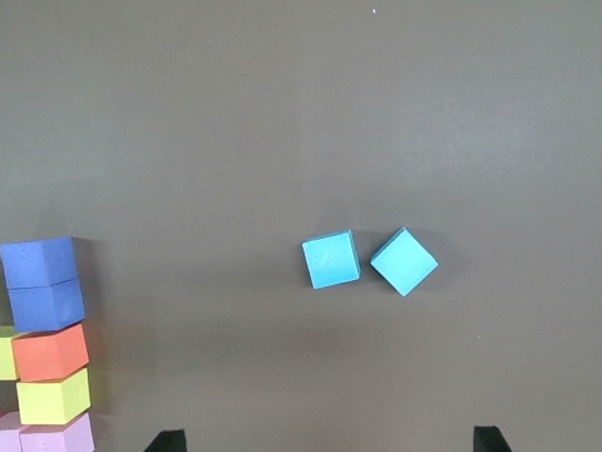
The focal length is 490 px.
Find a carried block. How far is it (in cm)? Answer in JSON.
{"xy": [54, 448], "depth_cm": 66.2}
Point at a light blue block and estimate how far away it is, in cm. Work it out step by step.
Position in the image: (403, 260)
Opposite edges: (385, 244), (422, 280)
Span in pixels = sqrt((422 - 385)^2 + (280 - 244)^2) = 52 px
Real span: about 6.5 cm
Depth = focal length * real span / span in pixels = 490 * 6.5 / 52 = 61.2 cm
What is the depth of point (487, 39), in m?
0.610
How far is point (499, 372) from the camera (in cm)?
67.7
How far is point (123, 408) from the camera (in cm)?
72.0
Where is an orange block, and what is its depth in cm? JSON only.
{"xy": [47, 357], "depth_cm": 64.5}
